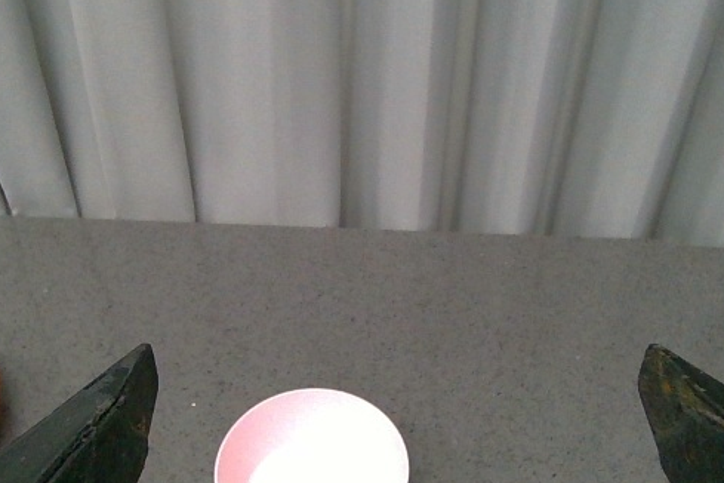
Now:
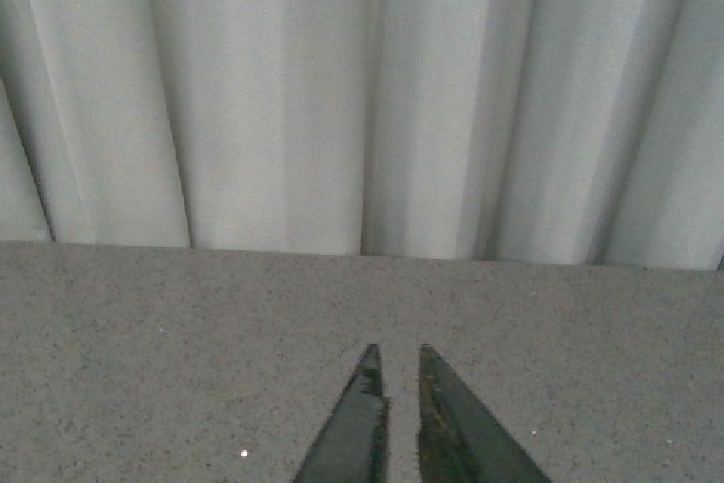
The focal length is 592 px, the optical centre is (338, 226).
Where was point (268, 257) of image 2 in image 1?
[261, 228]
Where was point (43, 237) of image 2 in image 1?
[72, 214]
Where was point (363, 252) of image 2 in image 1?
[341, 225]
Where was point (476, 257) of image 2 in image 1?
[438, 229]
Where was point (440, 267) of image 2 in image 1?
[405, 236]
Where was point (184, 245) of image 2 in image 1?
[190, 219]
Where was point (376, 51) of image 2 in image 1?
[348, 55]
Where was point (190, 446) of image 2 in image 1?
[195, 359]
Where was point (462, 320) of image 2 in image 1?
[420, 274]
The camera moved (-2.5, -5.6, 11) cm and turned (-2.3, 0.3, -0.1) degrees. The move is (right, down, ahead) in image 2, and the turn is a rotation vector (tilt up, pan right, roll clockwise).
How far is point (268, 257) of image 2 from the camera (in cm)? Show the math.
In image 1: (261, 228)
Lens distortion: small
With the camera's turn undone = (261, 228) rotated by (2.3, -0.3, 0.1) degrees = (258, 204)
Disparity in y = 204 - 257 = -53 px
Pixels from centre = 204 - 226 = -22 px
Depth = (focal length · move down - pixels from centre · move ahead) / disparity = (592 · (-5.6) - (-22) · 11) / (-53) = (-3315.2 - (-242)) / (-53) = -3073.2 / (-53) = 58.0 cm
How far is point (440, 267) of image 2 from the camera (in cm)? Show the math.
In image 1: (405, 236)
Lens distortion: small
With the camera's turn undone = (405, 236) rotated by (2.3, -0.3, 0.1) degrees = (402, 212)
Disparity in y = 212 - 267 = -55 px
Pixels from centre = 212 - 226 = -14 px
Depth = (focal length · move down - pixels from centre · move ahead) / disparity = (592 · (-5.6) - (-14) · 11) / (-55) = (-3315.2 - (-154)) / (-55) = -3161.2 / (-55) = 57.5 cm
